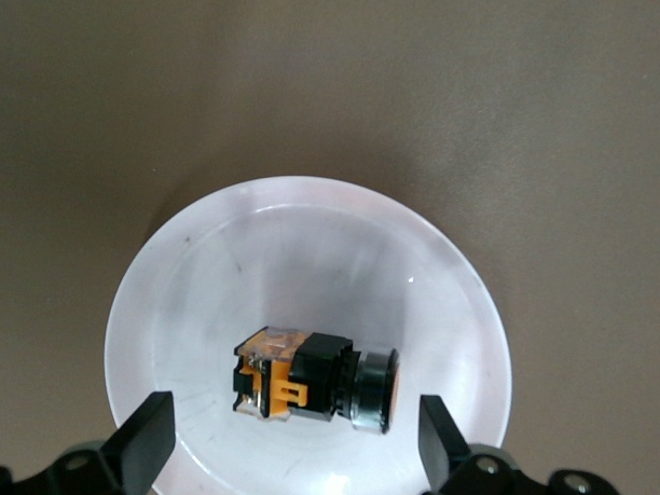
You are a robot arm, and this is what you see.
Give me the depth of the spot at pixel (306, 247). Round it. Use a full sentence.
From the viewpoint of this photo, the spot at pixel (306, 247) is 0.19 meters away.

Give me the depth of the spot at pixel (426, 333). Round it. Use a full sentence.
From the viewpoint of this photo, the spot at pixel (426, 333) is 0.19 meters away.

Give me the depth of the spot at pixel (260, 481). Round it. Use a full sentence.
From the viewpoint of this photo, the spot at pixel (260, 481) is 0.21 meters away.

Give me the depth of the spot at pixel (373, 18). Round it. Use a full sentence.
From the viewpoint of this photo, the spot at pixel (373, 18) is 0.18 meters away.

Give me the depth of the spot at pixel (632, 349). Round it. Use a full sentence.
From the viewpoint of this photo, the spot at pixel (632, 349) is 0.19 meters away.

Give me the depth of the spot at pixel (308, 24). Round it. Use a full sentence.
From the viewpoint of this photo, the spot at pixel (308, 24) is 0.18 meters away.

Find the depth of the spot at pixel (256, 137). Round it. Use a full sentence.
Looking through the camera, the spot at pixel (256, 137) is about 0.19 meters away.

